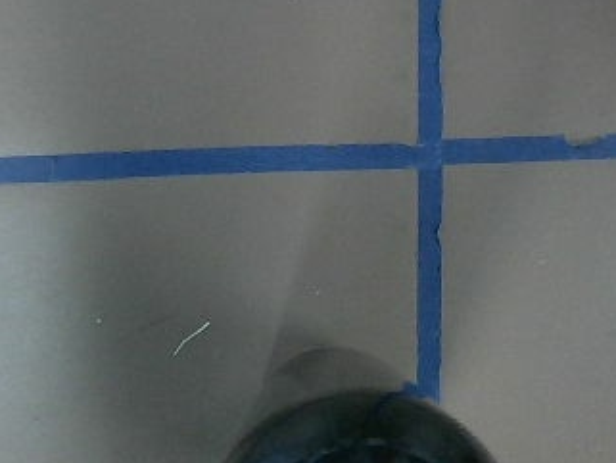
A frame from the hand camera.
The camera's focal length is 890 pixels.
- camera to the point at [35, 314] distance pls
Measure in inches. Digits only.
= 13
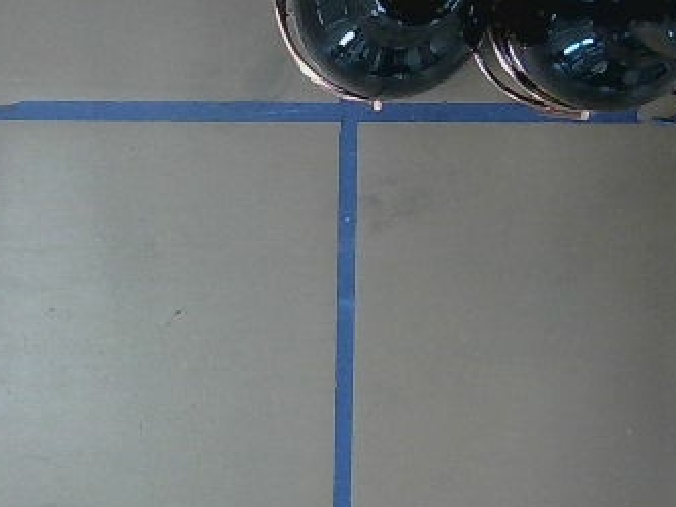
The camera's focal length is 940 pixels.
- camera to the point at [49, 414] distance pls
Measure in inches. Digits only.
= 21
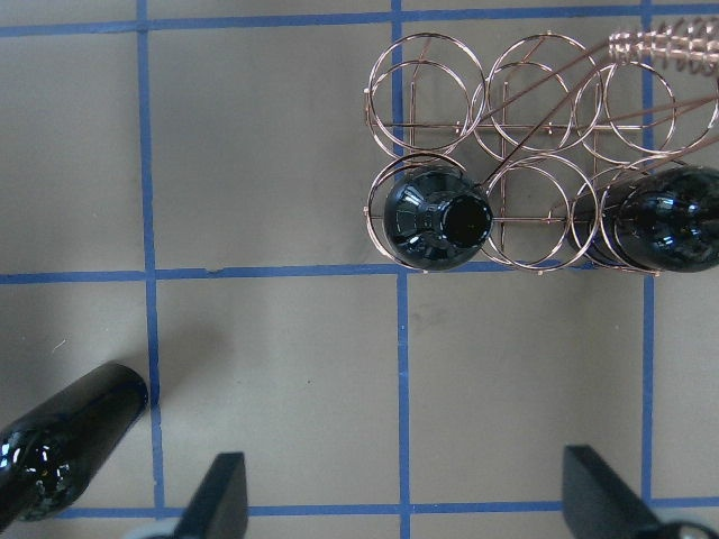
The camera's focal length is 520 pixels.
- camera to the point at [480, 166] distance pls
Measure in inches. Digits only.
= 19
